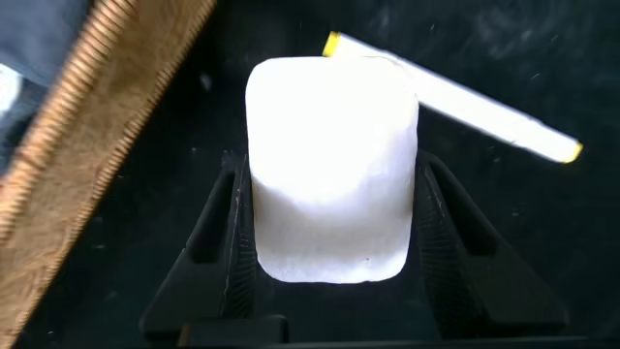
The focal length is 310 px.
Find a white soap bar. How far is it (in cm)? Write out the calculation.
Position in the image: (332, 106)
Edges: (332, 58), (332, 282)
Size in pixels = 282 - 58 = 224 px
Physical size: about 7.8 cm
Distance from the camera = focal length * physical size / size in pixels = 310 * 7.8 / 224 = 10.8 cm
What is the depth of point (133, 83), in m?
0.14
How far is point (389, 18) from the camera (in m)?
0.17
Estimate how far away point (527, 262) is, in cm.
19.5
